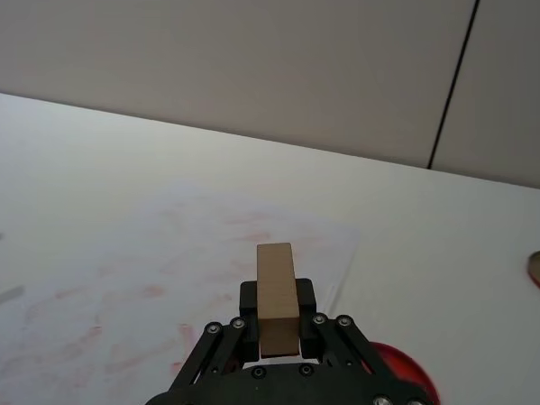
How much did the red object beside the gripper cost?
Can't tell from the photo.

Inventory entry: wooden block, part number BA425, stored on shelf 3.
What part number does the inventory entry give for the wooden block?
The part number is BA425.

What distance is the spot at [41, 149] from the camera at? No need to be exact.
46 centimetres, roughly.

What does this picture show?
A black robotic gripper holds a tan block over a white surface with a reddish-marked sheet of paper, a partly visible red object and a pale wall behind.

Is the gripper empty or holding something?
Holding something.

